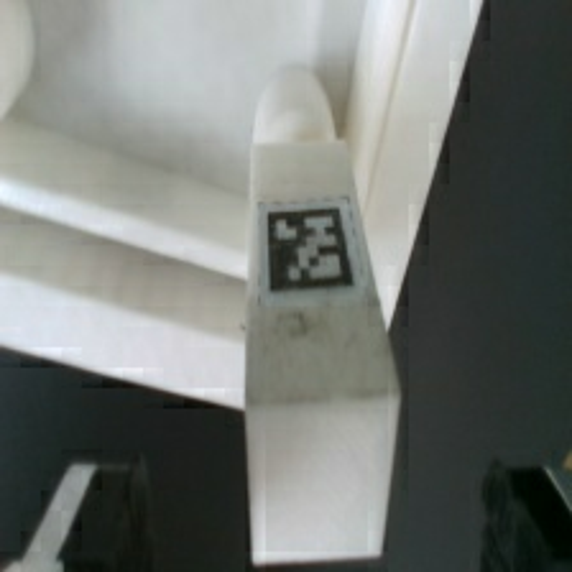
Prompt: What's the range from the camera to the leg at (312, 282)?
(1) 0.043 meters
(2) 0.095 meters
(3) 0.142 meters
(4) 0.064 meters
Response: 2

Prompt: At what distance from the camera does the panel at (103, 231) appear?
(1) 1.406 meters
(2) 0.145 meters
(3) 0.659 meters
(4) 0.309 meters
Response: 2

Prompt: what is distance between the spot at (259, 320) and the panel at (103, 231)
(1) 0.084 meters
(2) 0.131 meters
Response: 1

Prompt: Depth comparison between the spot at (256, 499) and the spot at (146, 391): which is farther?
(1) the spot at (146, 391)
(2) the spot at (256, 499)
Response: 1

